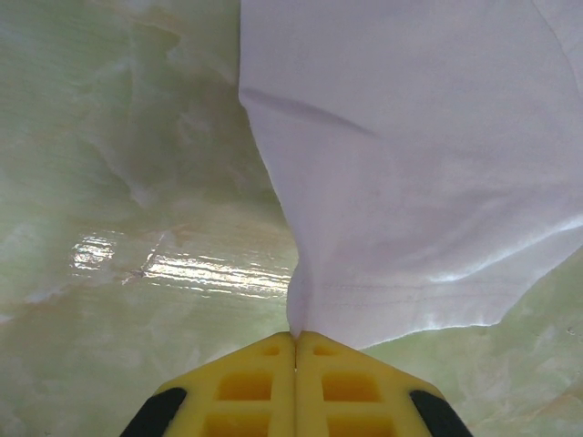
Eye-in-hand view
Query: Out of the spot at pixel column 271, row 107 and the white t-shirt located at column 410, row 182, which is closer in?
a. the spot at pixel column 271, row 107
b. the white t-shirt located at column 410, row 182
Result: a.
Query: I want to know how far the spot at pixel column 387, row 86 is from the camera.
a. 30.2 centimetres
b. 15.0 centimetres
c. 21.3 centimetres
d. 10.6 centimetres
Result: b.
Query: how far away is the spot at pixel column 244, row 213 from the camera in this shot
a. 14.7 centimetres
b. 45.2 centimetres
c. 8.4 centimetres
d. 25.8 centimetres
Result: a.
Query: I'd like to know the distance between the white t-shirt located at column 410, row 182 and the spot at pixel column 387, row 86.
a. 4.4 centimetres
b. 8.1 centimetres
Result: a.
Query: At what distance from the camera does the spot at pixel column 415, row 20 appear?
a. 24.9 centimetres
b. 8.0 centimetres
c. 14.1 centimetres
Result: c.
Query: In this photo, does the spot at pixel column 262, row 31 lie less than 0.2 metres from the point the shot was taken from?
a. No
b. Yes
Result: b.
